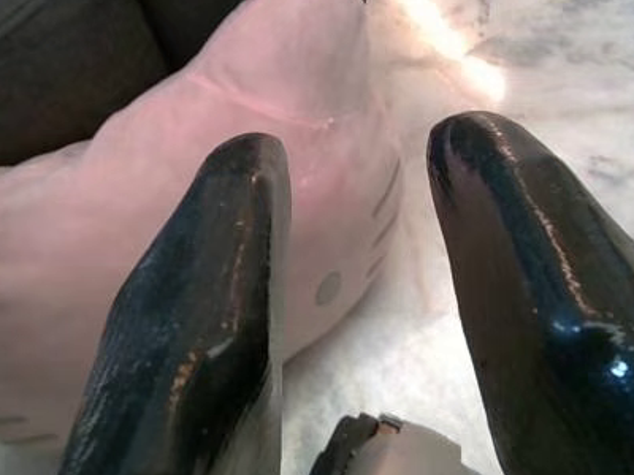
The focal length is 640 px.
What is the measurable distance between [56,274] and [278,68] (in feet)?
0.672

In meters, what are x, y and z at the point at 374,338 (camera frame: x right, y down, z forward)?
(0.058, 0.099, 0.665)

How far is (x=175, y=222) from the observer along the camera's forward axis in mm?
71

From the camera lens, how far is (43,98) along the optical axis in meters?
0.440

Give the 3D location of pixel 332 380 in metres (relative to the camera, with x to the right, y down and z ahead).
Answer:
(0.014, 0.139, 0.651)

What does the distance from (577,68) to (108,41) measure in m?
0.604

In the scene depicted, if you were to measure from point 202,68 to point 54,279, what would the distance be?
177mm

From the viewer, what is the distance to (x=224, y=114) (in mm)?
443

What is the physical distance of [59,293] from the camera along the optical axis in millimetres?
429

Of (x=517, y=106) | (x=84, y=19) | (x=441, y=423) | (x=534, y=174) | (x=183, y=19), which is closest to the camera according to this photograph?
(x=534, y=174)

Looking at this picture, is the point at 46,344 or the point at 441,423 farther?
the point at 441,423

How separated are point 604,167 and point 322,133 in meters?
0.418

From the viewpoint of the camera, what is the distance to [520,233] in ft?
0.220

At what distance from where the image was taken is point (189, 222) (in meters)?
0.070

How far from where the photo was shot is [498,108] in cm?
78.0

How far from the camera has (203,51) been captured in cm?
45.9

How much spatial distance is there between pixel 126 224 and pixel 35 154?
10.8 centimetres

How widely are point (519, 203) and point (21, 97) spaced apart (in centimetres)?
43.6

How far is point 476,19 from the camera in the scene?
845 mm

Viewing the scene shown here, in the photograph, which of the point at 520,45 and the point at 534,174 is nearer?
the point at 534,174

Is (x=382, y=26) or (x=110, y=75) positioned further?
(x=382, y=26)

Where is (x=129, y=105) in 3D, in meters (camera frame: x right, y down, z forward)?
(-0.144, -0.102, 0.479)

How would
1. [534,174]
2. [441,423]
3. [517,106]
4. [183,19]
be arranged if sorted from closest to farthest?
1. [534,174]
2. [183,19]
3. [441,423]
4. [517,106]
